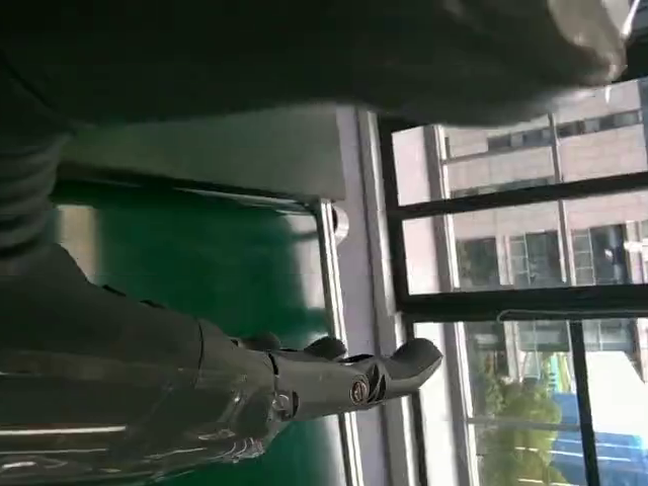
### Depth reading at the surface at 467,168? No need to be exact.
Roughly 8 feet from the viewpoint.

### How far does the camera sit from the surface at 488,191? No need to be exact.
8 feet from the camera.

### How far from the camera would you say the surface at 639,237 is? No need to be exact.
The depth is 7 feet.

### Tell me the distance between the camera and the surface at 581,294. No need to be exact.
Maybe 7 feet.

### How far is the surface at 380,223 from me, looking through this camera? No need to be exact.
Estimated at 8 feet.

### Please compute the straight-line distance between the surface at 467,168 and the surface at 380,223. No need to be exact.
2 feet

